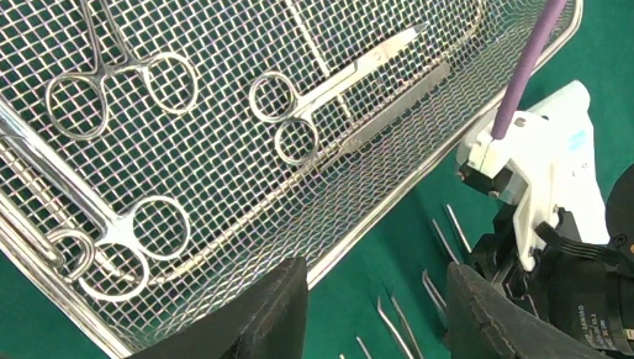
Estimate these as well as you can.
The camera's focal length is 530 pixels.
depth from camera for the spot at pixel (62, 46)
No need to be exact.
Roughly 0.24 m.

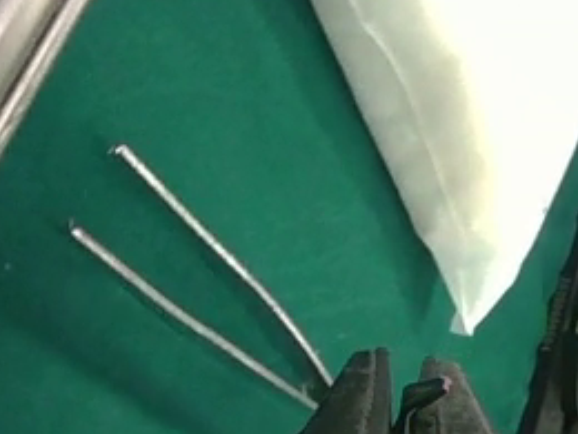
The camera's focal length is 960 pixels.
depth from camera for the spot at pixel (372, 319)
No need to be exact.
Roughly 0.26 m.

